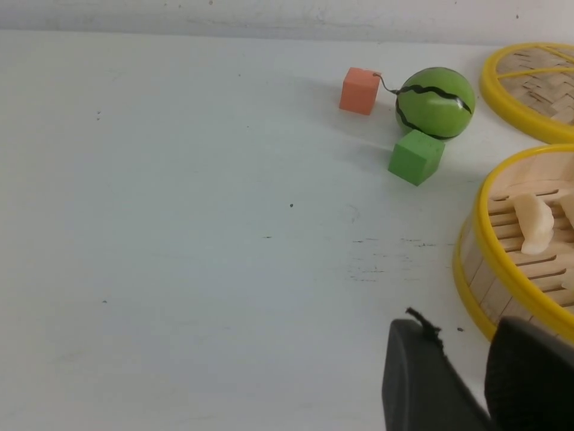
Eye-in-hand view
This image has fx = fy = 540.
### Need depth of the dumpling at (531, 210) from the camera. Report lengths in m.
0.426

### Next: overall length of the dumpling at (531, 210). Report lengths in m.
0.050

